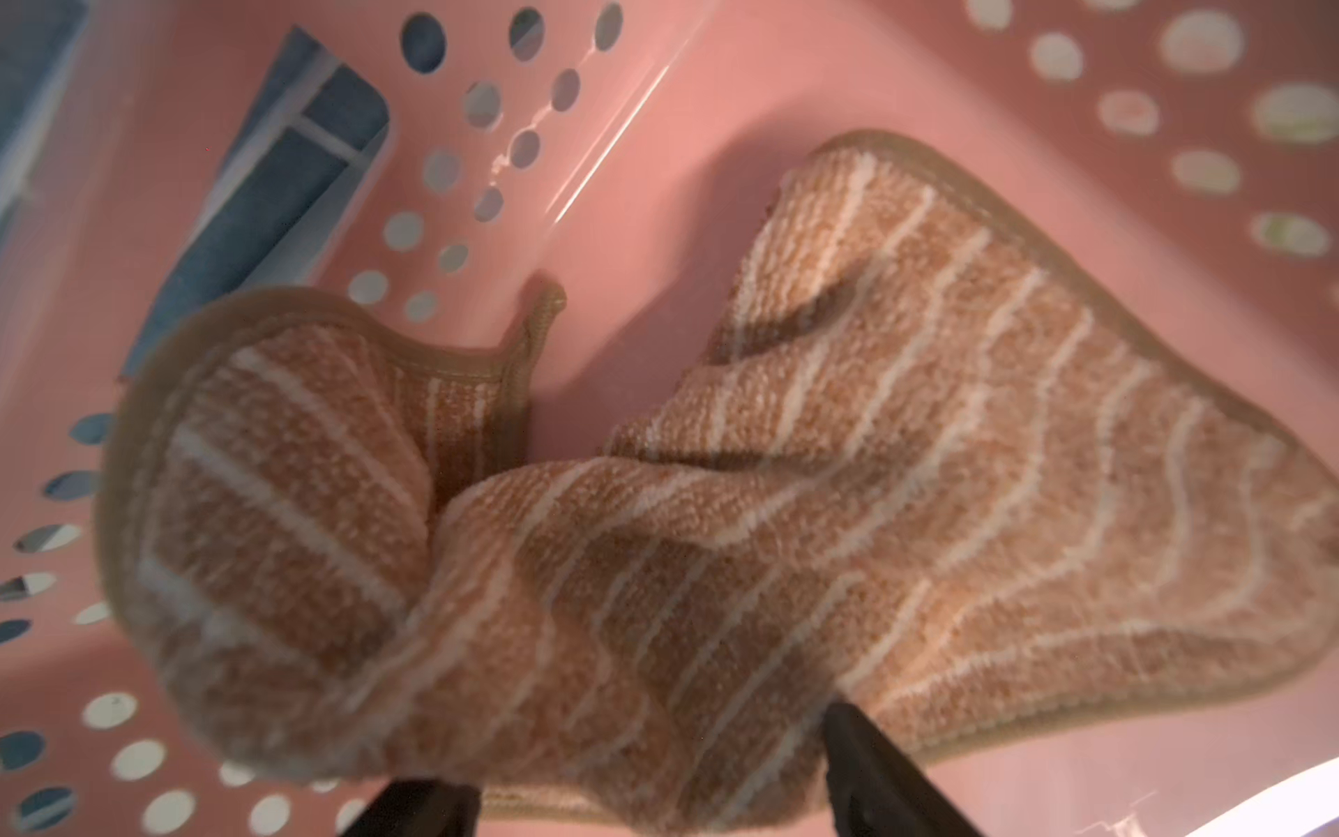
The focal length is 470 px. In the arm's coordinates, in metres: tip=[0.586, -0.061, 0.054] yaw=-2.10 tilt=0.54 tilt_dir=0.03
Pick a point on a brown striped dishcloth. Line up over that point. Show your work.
Brown striped dishcloth: pixel (941, 510)
Spot straight below the gripper: (659, 700)
Offset right in the image ≈ 0.052 m
Offset up in the image ≈ 0.038 m
Image right, in the arm's axes = (cos(yaw), sin(yaw)) = (cos(-2.10), sin(-2.10)) = (-0.505, -0.863)
Image up, in the arm's axes = (-sin(yaw), cos(yaw)) = (0.863, -0.505)
Move = offset right · image right + offset up · image up = 0.052 · (-0.505, -0.863) + 0.038 · (0.863, -0.505) = (0.007, -0.064) m
Target = tip + move = (0.586, -0.061) + (0.007, -0.064) = (0.593, -0.125) m
Length of the move = √(0.007² + (-0.064)²) = 0.064 m
Lined up already (within 0.02 m)? 0.064 ≥ 0.02, so no
